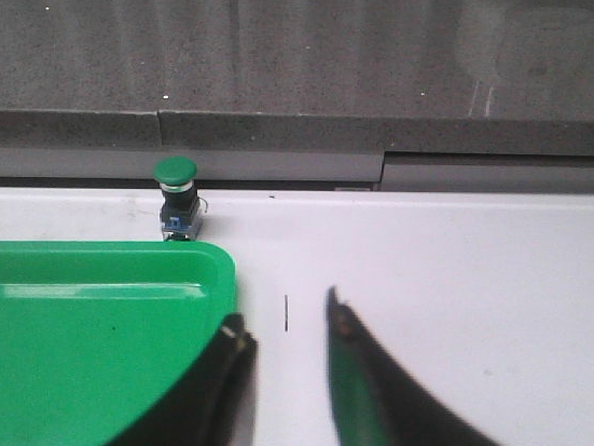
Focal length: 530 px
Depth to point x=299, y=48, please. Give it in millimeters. Close to 625 millimeters.
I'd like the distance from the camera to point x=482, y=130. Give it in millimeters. It's 516 millimeters away.
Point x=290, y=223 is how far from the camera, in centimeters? It's about 52.7 centimeters away.
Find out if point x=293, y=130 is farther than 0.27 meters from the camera yes
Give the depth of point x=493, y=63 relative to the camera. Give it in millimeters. It's 609 millimeters away.
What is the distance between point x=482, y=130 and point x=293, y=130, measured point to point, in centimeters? Around 18.1 centimeters, point to point.
